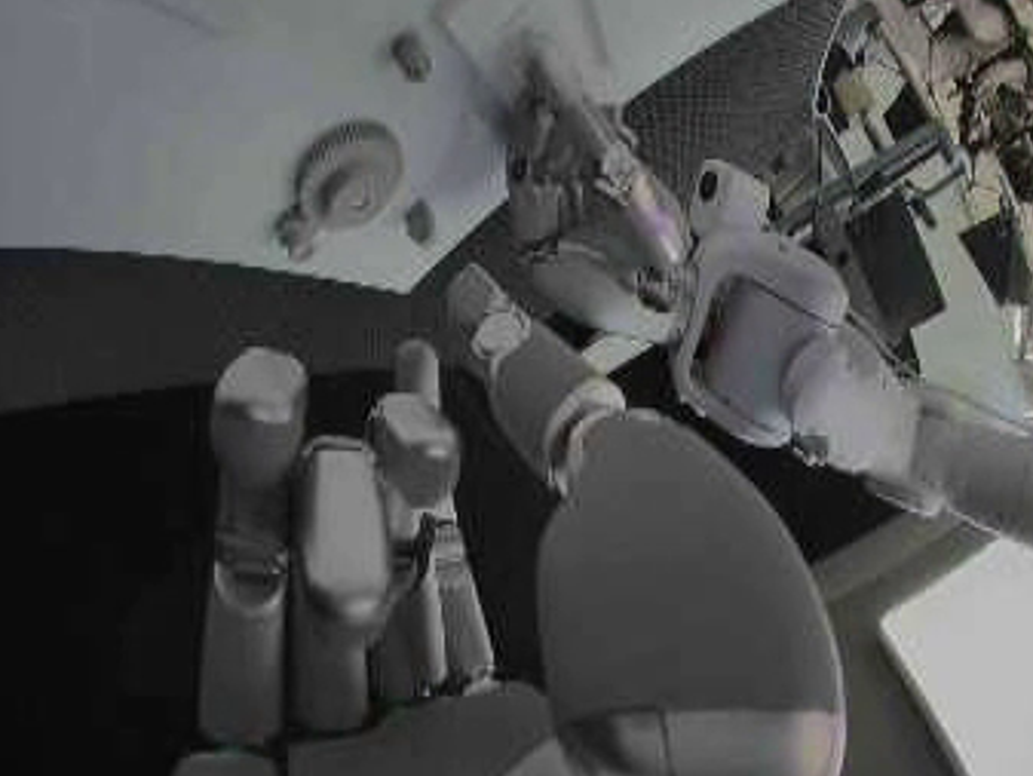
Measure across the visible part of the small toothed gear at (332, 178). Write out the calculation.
Physical size ≈ 4.5 cm
Edge pixels: (313, 143), (359, 226)
Size in the image = sqrt((359 - 313)^2 + (226 - 143)^2) = 95 px
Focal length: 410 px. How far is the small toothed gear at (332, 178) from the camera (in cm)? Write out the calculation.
Depth = focal length * physical size / size in the image = 410 * 4.5 / 95 = 19.4 cm
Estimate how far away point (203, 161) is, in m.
0.141
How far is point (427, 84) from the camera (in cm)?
17.9
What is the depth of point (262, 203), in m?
0.186
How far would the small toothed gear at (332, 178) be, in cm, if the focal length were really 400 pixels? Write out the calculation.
Depth = focal length * physical size / size in the image = 400 * 4.5 / 95 = 18.9 cm
